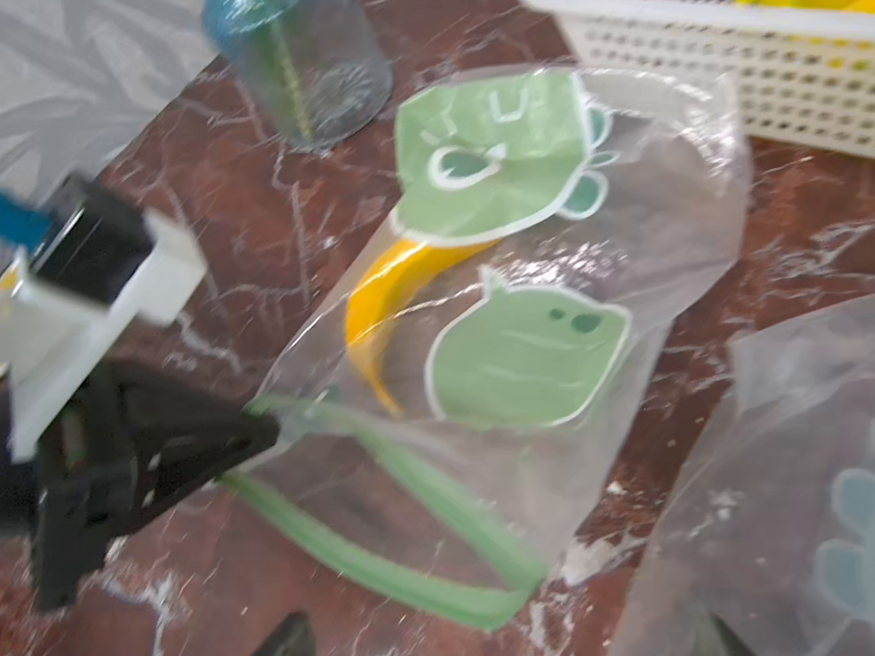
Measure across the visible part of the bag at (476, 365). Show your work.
Real size ≈ 30.4 cm
Opposite edges: (368, 585), (623, 71)
Apparent size = √((623 - 368)² + (585 - 71)²) = 574 px
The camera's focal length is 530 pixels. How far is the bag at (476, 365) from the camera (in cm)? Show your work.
Depth = focal length · real size / apparent size = 530 · 30.4 / 574 = 28.1 cm
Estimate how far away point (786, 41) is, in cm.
26.0
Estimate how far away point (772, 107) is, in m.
0.309
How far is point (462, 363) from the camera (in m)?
0.291
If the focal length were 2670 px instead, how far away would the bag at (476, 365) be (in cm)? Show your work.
Depth = focal length · real size / apparent size = 2670 · 30.4 / 574 = 141.4 cm
